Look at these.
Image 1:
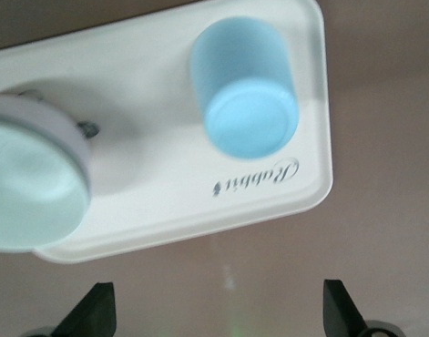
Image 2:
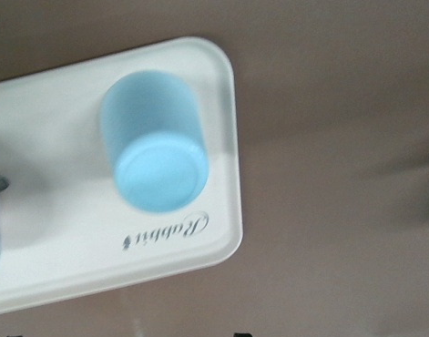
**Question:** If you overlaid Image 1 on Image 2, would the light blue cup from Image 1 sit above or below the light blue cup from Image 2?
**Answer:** above

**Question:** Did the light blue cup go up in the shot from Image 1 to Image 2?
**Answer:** no

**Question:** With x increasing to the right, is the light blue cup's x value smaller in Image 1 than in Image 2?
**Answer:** no

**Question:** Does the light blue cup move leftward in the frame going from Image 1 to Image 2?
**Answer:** yes

